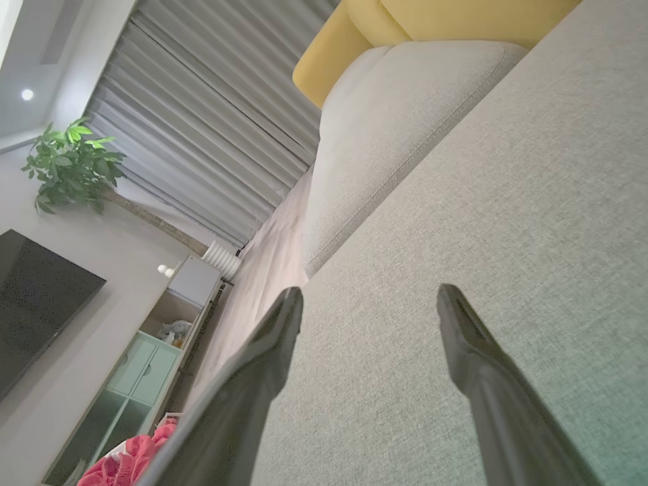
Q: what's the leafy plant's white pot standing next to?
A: The pot is next to the end of the low cabinet.
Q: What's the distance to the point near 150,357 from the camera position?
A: ~223 cm
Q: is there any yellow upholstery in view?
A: yes, at the top
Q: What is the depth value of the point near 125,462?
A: ~46 cm
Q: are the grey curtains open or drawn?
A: drawn shut
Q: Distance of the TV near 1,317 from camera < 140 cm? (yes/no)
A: No
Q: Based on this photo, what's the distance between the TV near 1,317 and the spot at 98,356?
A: ~59 cm
